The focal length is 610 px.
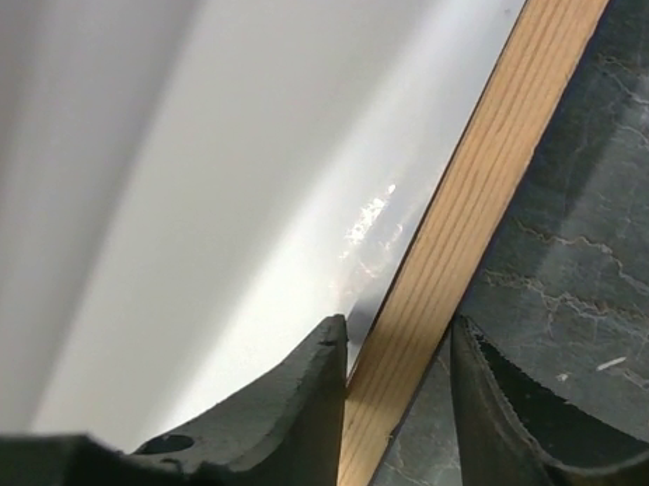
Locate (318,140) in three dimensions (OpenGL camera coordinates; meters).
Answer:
(-0.001, 0.030, -0.180)

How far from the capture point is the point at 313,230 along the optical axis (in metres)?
0.182

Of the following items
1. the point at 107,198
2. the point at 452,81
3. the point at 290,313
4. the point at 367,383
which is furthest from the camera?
the point at 107,198

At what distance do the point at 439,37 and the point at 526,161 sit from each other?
2.23 inches

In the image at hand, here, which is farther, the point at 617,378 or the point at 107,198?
the point at 107,198

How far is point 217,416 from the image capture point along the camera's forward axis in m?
0.087

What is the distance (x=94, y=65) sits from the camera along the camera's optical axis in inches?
8.24

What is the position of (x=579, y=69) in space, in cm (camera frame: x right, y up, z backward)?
(6.7, 4.6, -15.2)

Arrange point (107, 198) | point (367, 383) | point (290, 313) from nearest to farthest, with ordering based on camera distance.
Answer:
point (367, 383) → point (290, 313) → point (107, 198)

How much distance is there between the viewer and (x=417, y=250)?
13.3 cm

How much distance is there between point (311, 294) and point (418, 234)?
57 mm

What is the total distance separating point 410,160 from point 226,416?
10.2 cm

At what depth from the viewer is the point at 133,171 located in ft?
0.676

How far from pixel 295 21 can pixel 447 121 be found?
55 mm

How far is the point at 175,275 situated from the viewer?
202 mm

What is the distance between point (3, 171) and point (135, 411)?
0.313 feet

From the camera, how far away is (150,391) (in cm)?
20.8

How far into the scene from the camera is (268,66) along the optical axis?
185 millimetres

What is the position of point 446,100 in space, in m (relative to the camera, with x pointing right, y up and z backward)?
(0.034, 0.039, -0.164)

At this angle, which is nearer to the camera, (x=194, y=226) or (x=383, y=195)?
(x=383, y=195)

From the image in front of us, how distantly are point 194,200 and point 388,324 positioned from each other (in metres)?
0.088

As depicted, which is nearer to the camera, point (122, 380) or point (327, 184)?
point (327, 184)

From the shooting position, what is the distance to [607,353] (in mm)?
153
